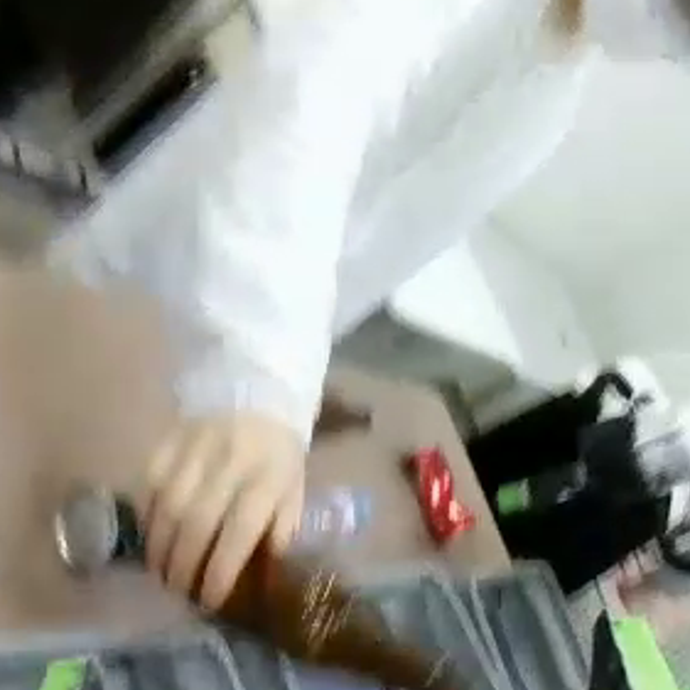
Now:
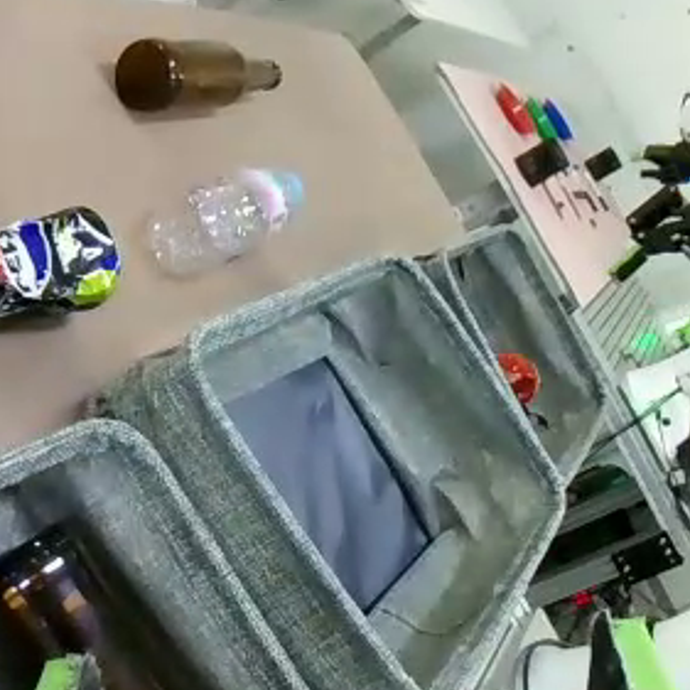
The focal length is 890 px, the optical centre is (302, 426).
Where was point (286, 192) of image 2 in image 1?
[356, 511]
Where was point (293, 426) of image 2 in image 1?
[336, 687]
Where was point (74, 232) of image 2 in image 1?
hidden
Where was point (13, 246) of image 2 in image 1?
hidden
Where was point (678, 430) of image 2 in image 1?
out of view
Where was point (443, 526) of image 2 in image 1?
out of view
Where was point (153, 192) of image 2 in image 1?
hidden
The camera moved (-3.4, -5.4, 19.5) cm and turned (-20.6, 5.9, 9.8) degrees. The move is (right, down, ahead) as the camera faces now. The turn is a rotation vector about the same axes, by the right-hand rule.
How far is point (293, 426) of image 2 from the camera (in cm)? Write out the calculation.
Match in image 1: (336, 687)
Lens distortion: too large to triangulate
Depth ≈ 58.5 cm
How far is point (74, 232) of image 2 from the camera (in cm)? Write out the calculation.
Match in image 1: hidden, so can't triangulate
Depth ≈ 43.3 cm
